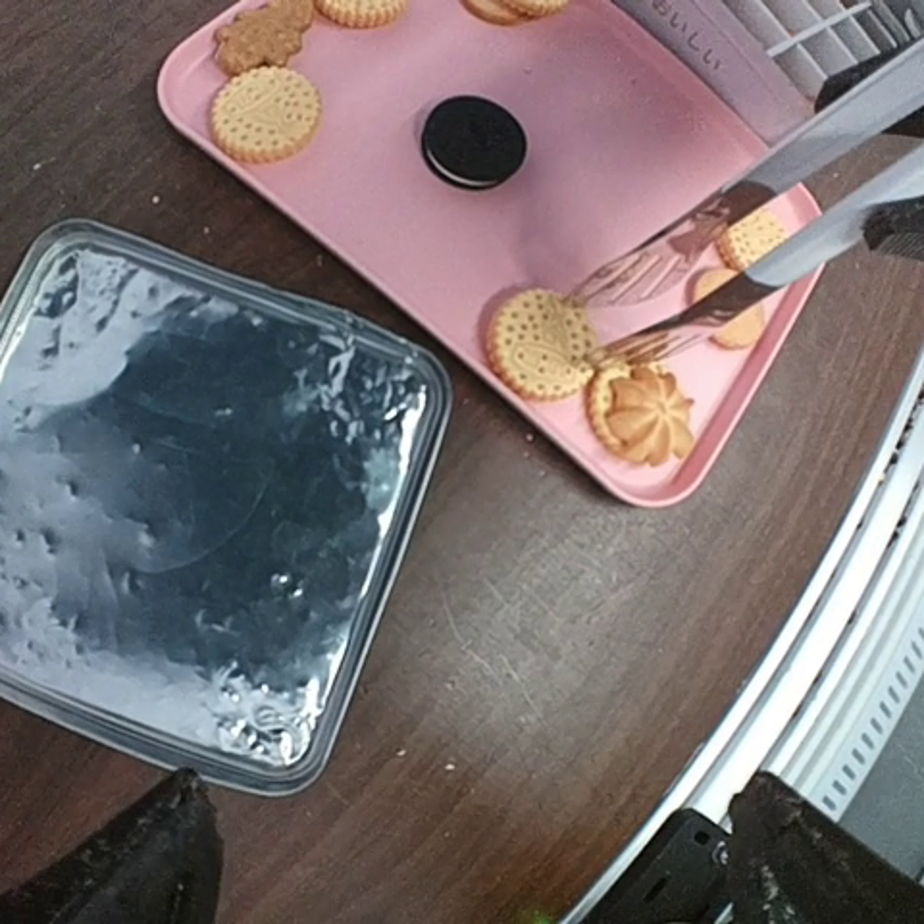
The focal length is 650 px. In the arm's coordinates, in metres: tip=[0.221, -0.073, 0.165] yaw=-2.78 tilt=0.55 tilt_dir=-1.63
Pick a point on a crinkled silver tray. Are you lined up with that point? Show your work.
Crinkled silver tray: at (187, 453)
Where the gripper would land: (376, 647)
Offset right in the picture ≈ -0.075 m
Offset up in the picture ≈ 0.074 m
Picture right, in the arm's axes = (cos(yaw), sin(yaw)) = (cos(-2.78), sin(-2.78)) = (-0.935, -0.354)
Picture up, in the arm's axes = (-sin(yaw), cos(yaw)) = (0.354, -0.935)
Move = offset right · picture right + offset up · picture up = -0.075 · (-0.935, -0.354) + 0.074 · (0.354, -0.935) = (0.096, -0.043) m
New position = tip + move = (0.221, -0.073) + (0.096, -0.043) = (0.317, -0.116) m
Distance to move = √(0.096² + (-0.043)²) = 0.105 m
Lined up (within 0.02 m)? 0.105 ≥ 0.02, so no
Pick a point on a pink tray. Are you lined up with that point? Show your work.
Pink tray: at (632, 139)
Where the gripper would land: (376, 647)
Offset right in the picture ≈ 0.120 m
Offset up in the picture ≈ 0.241 m
Picture right, in the arm's axes = (cos(yaw), sin(yaw)) = (cos(-2.78), sin(-2.78)) = (-0.935, -0.354)
Picture up, in the arm's axes = (-sin(yaw), cos(yaw)) = (0.354, -0.935)
Move = offset right · picture right + offset up · picture up = 0.120 · (-0.935, -0.354) + 0.241 · (0.354, -0.935) = (-0.027, -0.268) m
New position = tip + move = (0.221, -0.073) + (-0.027, -0.268) = (0.194, -0.341) m
Distance to move = √((-0.027)² + (-0.268)²) = 0.269 m
Lined up (within 0.02 m)? 0.269 ≥ 0.02, so no
